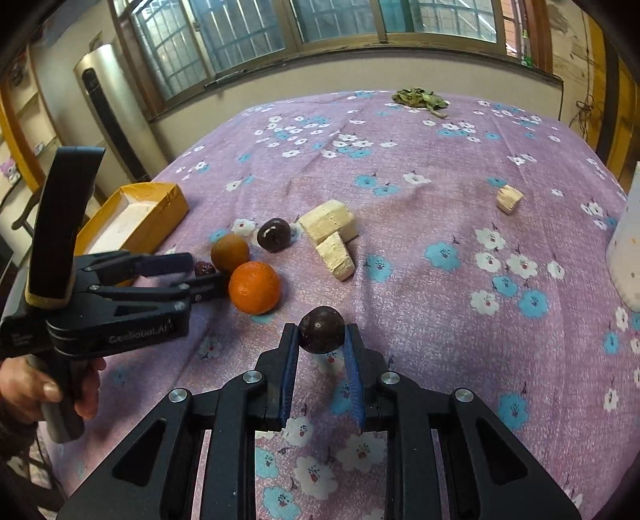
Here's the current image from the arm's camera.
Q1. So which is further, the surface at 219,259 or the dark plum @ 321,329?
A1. The surface at 219,259

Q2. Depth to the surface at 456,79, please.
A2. 73.1cm

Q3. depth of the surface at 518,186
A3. 18.4cm

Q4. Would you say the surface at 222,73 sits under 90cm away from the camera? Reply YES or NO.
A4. NO

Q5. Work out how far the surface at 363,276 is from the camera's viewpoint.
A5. 16.2cm

